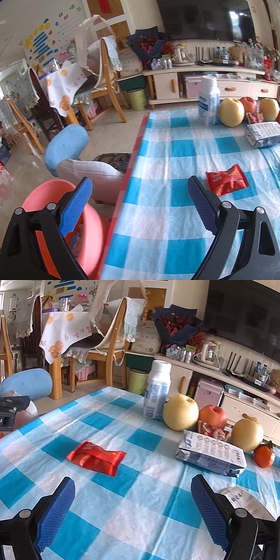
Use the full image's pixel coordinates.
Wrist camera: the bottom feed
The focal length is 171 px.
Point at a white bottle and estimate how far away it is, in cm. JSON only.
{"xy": [157, 393], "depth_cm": 36.6}
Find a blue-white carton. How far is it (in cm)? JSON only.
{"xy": [212, 453], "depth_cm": 27.5}
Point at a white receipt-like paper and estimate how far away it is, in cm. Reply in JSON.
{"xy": [244, 501], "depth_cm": 19.7}
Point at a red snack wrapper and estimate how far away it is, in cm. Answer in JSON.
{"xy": [96, 458], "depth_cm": 24.6}
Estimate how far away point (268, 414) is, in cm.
107.7
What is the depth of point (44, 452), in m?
0.263
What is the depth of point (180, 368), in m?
1.277
